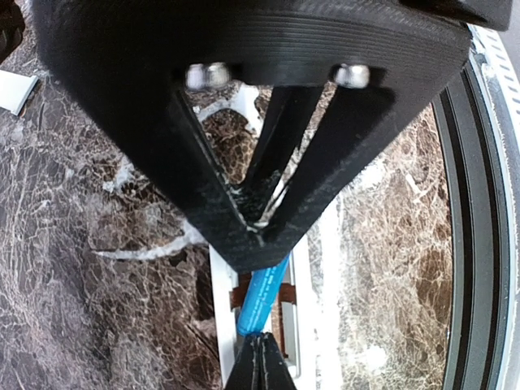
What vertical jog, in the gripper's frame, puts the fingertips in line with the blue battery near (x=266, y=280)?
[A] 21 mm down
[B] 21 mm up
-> [B] 21 mm up
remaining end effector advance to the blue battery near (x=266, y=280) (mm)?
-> 12 mm.
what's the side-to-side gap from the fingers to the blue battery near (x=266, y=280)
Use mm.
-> 2 mm to the right.
